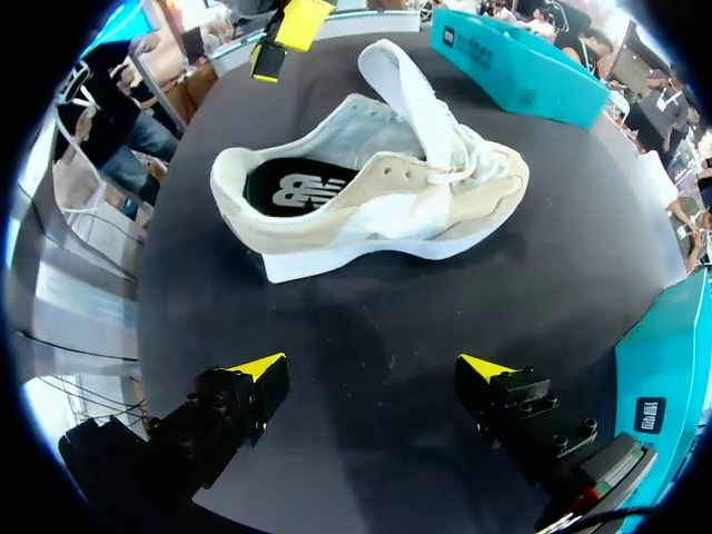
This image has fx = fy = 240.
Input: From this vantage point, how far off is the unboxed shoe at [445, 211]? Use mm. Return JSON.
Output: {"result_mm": 163}
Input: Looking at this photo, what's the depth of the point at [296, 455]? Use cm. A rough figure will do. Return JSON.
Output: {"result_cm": 16}
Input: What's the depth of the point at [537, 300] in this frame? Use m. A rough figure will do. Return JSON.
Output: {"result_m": 0.20}
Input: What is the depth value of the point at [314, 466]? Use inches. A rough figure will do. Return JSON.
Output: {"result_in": 6}
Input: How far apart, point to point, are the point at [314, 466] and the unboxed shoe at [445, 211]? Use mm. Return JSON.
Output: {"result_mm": 253}
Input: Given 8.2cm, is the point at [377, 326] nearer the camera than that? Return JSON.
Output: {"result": false}
